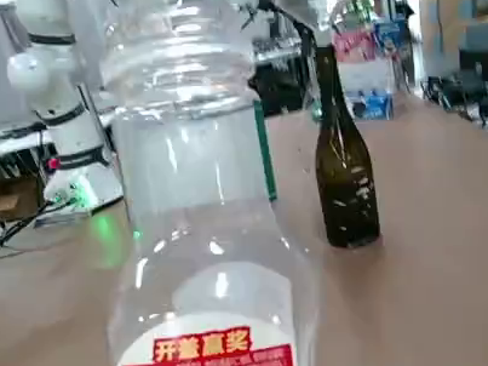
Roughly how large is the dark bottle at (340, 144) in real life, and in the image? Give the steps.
True size ≈ 28.9 cm
Endpoints: (326, 47), (355, 246)
Size in the image = √((355 - 326)² + (246 - 47)²) = 201 px
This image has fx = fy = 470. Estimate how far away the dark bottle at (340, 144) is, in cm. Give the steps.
Depth = focal length × true size / size in the image = 470 × 28.9 / 201 = 67.6 cm
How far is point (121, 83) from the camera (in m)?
0.11
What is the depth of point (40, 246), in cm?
106.2
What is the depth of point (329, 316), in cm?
58.1
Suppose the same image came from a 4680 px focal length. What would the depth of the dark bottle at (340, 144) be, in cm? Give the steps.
Depth = focal length × true size / size in the image = 4680 × 28.9 / 201 = 672.9 cm
